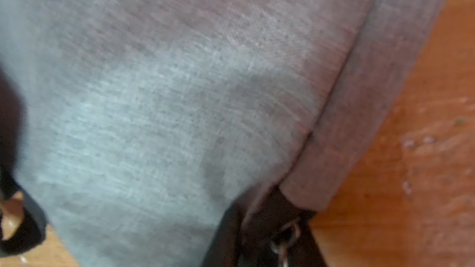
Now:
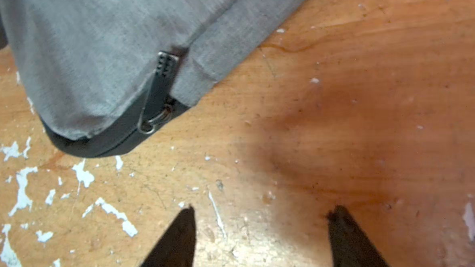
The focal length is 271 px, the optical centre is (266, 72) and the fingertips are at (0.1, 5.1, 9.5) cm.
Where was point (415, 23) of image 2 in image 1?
[375, 219]
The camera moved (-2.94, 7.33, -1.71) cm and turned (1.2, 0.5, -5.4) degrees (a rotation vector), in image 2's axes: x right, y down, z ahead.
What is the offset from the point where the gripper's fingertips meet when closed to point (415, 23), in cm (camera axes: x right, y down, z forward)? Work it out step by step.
Match in image 1: (375, 219)
Lens distortion: small
Corrected for the turn = (375, 219) rotated by (-1.2, -0.5, 5.4) degrees = (359, 236)
Parallax in y = 236 − 23 = 213 px
Pixels from centre = 236 − 72 = 164 px
Depth = (focal length × move down − pixels from centre × move ahead) ÷ parallax = (271 × 7.33 − 164 × (-1.71)) ÷ 213 = (1986.43 − (-280.44)) ÷ 213 = 2266.87 ÷ 213 = 10.6 cm
Right of the camera = (x − centre x) × depth ÷ focal length = (415 − 266) × 10.6 ÷ 271 = 5.8 cm
Down from the camera = (y − centre y) × depth ÷ focal length = (23 − 72) × 10.6 ÷ 271 = -1.9 cm
Offset = (right, down, depth) − fingertips = (5.8, -1.9, 10.6) − (0.1, 5.1, 9.5) = (5.7, -7.0, 1.1) cm
Between the fingers? no
